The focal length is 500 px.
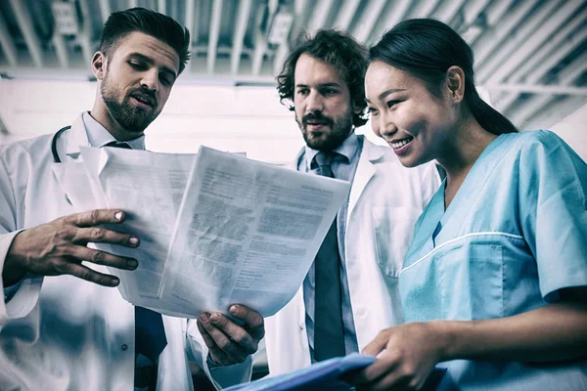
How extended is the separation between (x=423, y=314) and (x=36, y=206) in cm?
91

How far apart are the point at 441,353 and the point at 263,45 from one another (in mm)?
2981

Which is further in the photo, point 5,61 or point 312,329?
point 5,61

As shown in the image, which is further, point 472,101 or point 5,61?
point 5,61

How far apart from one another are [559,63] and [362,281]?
9.86 ft

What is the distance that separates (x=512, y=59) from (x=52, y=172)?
335cm

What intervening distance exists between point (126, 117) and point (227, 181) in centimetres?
71

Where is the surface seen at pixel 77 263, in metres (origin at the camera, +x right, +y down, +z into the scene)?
(-0.41, 0.13, 0.94)

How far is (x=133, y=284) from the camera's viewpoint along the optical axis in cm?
97

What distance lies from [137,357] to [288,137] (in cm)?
303

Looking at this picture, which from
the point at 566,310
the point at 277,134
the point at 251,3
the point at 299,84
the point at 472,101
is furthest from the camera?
the point at 277,134

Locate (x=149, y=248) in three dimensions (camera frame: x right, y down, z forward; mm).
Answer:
(-260, 96, 905)

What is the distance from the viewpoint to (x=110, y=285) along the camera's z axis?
94cm

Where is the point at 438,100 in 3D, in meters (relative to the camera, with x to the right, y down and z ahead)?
(0.31, -0.20, 1.07)

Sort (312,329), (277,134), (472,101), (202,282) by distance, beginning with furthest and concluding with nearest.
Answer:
(277,134) → (312,329) → (472,101) → (202,282)

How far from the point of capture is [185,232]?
2.83 feet

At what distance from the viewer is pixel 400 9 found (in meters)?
3.12

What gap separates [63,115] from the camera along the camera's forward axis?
368 cm

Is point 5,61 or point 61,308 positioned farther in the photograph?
point 5,61

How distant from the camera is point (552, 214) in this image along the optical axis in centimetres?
76

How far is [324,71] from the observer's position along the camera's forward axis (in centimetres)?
189

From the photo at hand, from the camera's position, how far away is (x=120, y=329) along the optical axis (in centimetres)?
113

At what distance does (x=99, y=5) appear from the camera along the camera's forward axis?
299cm
